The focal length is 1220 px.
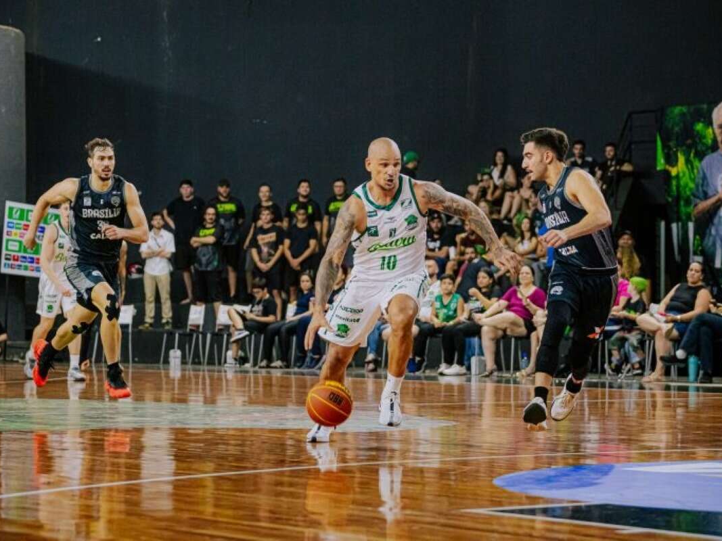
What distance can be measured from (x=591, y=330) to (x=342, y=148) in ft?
48.8

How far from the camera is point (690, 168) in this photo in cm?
1668

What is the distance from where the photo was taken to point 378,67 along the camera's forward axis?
855 inches

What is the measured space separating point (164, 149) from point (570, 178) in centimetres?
1761

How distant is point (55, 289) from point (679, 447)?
895 cm

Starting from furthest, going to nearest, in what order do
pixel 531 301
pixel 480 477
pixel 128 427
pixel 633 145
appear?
1. pixel 633 145
2. pixel 531 301
3. pixel 128 427
4. pixel 480 477

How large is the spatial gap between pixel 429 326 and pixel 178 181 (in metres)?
9.27

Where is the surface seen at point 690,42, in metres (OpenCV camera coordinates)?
(4.95, -3.43, 18.26)

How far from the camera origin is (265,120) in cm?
2303

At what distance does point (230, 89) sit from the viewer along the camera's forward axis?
23373mm

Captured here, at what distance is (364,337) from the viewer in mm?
6754

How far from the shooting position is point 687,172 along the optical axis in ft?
54.9

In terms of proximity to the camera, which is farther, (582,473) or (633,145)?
(633,145)

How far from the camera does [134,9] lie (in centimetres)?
2434

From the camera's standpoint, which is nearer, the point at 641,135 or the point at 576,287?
the point at 576,287

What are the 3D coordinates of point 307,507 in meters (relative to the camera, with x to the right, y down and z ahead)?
(-0.18, 0.80, 4.09)

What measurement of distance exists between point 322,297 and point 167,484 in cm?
210

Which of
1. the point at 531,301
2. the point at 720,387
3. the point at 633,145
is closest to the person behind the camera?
the point at 720,387

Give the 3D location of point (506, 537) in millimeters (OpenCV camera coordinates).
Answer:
(416, 763, 3472)

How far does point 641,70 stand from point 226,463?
14.8m

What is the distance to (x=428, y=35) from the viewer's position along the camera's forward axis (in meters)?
21.1

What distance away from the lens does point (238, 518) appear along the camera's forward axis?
12.6ft

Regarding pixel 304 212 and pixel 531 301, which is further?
pixel 304 212
